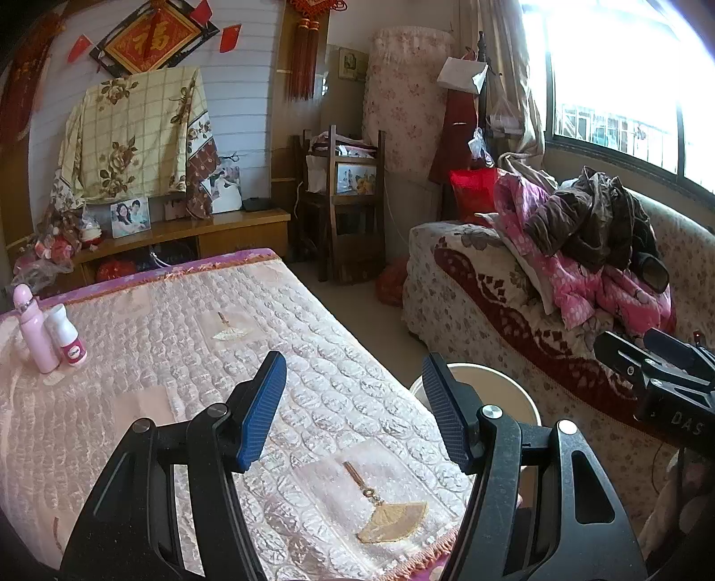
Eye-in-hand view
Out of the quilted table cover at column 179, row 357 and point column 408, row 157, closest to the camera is the quilted table cover at column 179, row 357.
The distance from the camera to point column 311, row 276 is 173.6 cm.
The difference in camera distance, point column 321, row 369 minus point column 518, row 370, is -29.9 cm.
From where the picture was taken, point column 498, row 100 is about 116.8 cm away.
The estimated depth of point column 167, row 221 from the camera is 135.0 cm.
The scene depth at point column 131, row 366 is 32.9 cm.
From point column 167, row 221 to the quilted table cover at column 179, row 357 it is 139.7 cm.
